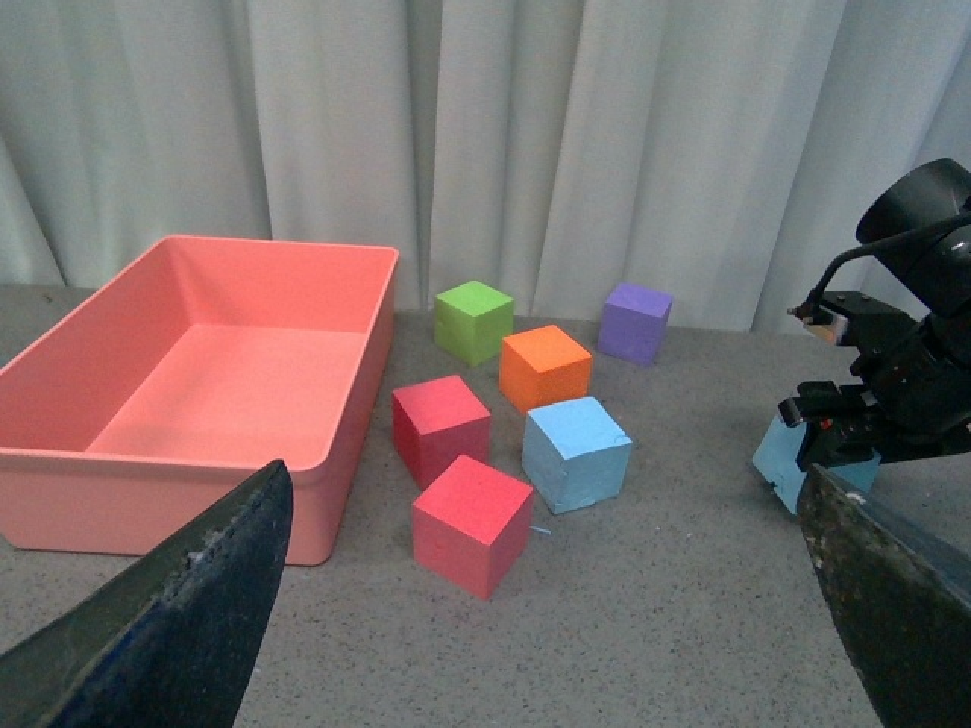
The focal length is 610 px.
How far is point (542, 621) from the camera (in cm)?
39.1
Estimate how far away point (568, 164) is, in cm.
62.6
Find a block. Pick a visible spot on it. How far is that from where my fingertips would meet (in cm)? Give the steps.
Where the fingertips would meet: pixel (546, 482), depth: about 10.2 cm
Block: pixel (474, 514), depth: about 38.5 cm
Ahead = object depth - fingertip depth = 38.5 - 10.2 = 28.3 cm
Right of the fingertips: about -1.7 cm
Down from the fingertips: about 7.2 cm
Distance = sqrt(ahead^2 + right^2 + down^2) = sqrt(28.3^2 + (-1.7)^2 + 7.2^2) = 29.3 cm
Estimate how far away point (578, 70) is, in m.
0.58
